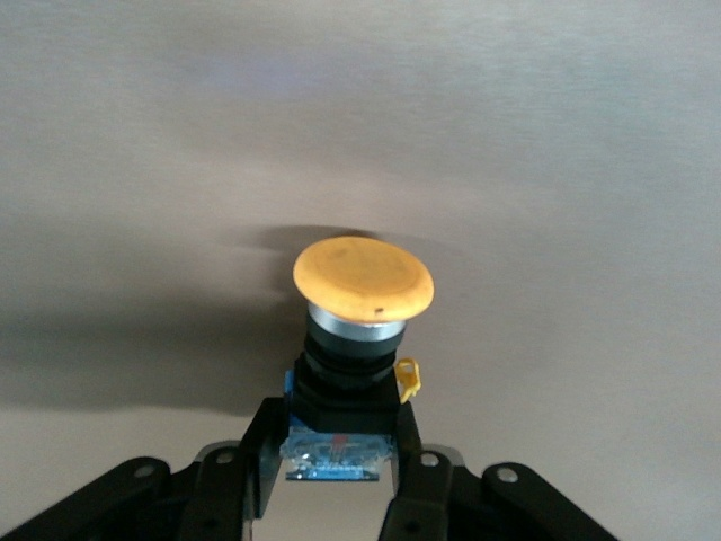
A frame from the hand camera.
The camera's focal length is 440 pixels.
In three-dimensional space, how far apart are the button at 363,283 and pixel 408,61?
I'd say 5.9 cm.

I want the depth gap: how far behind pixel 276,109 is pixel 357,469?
3.1 cm, approximately.

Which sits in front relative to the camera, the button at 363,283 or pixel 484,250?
It's the button at 363,283.

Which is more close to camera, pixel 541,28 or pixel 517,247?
Pixel 541,28 is nearer.

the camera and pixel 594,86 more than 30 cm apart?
No

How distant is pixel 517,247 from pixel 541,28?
6.5 cm

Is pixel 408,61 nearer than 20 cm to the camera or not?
Yes

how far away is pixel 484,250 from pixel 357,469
Approximately 8.5 cm.

